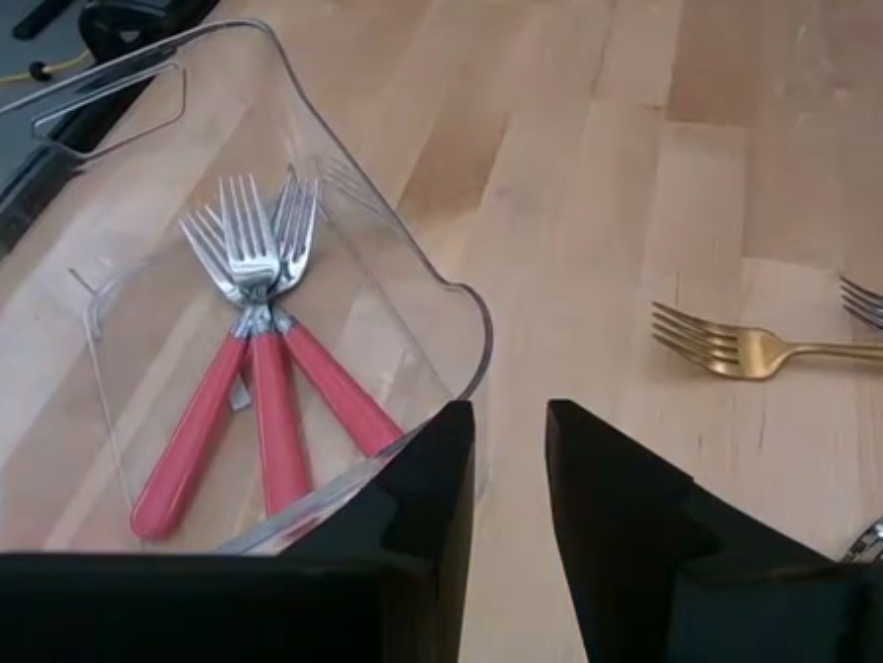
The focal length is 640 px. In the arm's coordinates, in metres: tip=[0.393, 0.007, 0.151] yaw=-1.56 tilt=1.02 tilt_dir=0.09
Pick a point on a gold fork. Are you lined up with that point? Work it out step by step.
Gold fork: at (742, 354)
Spot straight below the gripper: (529, 632)
Error right in the picture ≈ 0.103 m
Error up in the picture ≈ 0.109 m
Picture right, in the arm's axes = (cos(yaw), sin(yaw)) = (cos(-1.56), sin(-1.56)) = (0.011, -1.000)
Picture up, in the arm's axes = (-sin(yaw), cos(yaw)) = (1.000, 0.011)
Move = error right × picture right + error up × picture up = 0.103 × (0.011, -1.000) + 0.109 × (1.000, 0.011) = (0.110, -0.102) m
New position = tip + move = (0.393, 0.007) + (0.110, -0.102) = (0.503, -0.095) m
Distance to move = √(0.110² + (-0.102)²) = 0.150 m
Lined up (within 0.02 m)? 0.150 ≥ 0.02, so no
